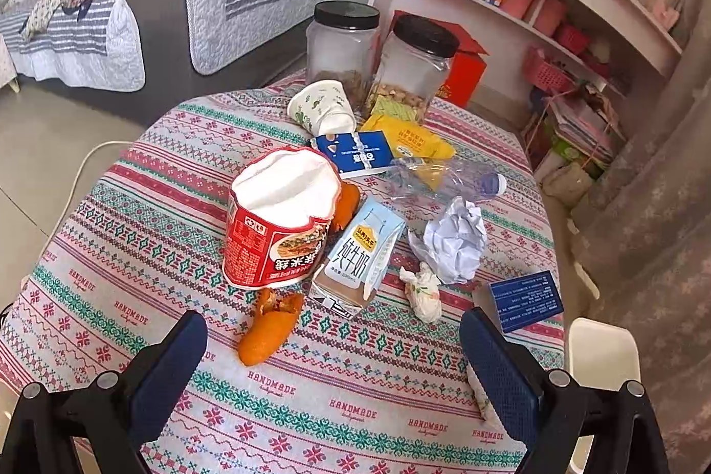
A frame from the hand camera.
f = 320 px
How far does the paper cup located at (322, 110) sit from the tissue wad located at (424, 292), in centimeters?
24.3 centimeters

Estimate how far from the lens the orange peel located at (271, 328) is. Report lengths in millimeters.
238 millimeters

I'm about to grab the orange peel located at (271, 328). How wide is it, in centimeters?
3.1 centimeters

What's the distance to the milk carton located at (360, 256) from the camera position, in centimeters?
29.3 centimeters

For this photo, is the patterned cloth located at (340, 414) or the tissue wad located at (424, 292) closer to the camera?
The patterned cloth

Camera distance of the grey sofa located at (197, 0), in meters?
0.398 meters

